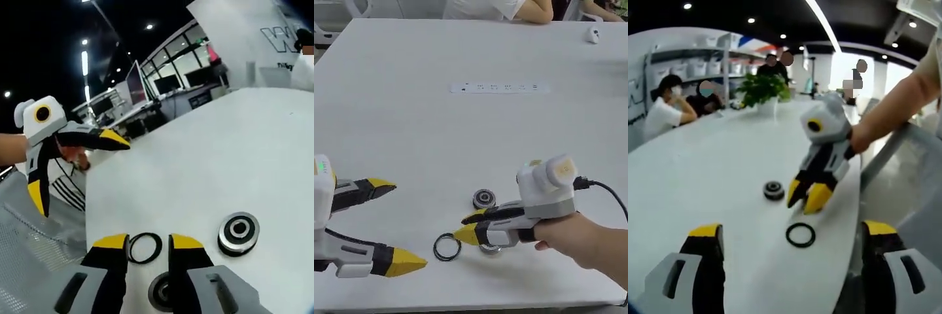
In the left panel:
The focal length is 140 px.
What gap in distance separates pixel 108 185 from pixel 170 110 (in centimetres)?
215.1

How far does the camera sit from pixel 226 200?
15.7 cm

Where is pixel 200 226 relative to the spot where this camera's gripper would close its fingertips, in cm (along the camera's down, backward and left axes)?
(1.0, -2.0, -5.7)

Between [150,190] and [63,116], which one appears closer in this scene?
[63,116]

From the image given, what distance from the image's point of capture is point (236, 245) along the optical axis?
3.51 inches

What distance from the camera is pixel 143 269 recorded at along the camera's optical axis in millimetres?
115

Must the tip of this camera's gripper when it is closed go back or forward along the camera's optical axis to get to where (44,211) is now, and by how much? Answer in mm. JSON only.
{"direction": "back", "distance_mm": 21}

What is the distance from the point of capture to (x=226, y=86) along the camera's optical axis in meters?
1.922

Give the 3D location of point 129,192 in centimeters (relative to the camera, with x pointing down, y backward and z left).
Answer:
(7.0, -26.0, 5.3)

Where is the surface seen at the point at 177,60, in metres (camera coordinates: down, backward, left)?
(-2.672, -3.124, -0.615)

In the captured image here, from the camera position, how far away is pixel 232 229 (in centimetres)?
10.2

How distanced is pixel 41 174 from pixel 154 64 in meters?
4.805

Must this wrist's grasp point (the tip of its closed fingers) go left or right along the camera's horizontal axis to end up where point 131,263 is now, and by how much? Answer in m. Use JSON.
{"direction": "left", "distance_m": 0.023}

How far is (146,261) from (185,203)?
0.095m

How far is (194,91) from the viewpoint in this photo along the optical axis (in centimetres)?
182.6

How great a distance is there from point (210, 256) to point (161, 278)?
0.176 ft

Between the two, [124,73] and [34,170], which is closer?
[34,170]

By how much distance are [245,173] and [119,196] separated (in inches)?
9.11

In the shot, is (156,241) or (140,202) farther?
(140,202)

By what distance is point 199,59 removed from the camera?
2643 millimetres

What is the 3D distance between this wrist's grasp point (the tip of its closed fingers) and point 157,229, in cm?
4.7

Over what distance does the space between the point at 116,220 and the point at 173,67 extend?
4230mm

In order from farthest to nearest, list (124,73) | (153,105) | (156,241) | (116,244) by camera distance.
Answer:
(124,73)
(153,105)
(156,241)
(116,244)

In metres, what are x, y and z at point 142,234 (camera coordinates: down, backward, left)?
(0.101, -0.159, 0.017)

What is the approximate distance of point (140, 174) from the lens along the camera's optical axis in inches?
12.02

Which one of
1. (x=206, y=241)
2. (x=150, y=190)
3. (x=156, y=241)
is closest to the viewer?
(x=206, y=241)

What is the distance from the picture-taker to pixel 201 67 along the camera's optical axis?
8.965ft
